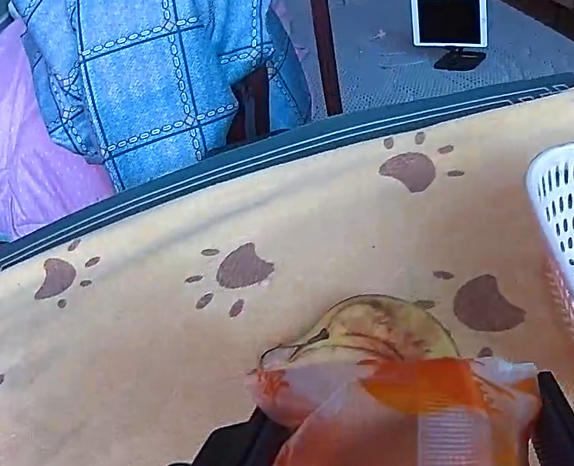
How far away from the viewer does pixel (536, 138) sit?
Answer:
That's 0.360 meters.
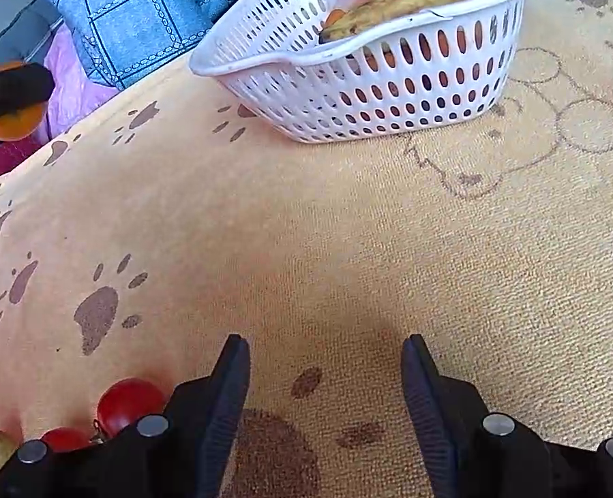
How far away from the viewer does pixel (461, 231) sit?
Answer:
That's 0.153 meters.
